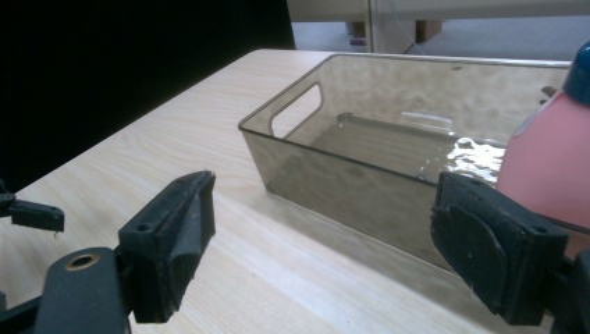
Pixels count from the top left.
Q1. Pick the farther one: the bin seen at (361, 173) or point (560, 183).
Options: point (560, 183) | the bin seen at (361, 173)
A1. the bin seen at (361, 173)

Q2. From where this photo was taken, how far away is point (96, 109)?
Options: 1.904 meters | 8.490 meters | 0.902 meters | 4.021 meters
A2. 0.902 meters

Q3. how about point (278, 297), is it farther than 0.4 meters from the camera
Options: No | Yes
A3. No

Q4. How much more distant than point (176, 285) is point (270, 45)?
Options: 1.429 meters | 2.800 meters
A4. 1.429 meters

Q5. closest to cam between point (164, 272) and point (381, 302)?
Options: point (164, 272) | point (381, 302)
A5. point (164, 272)

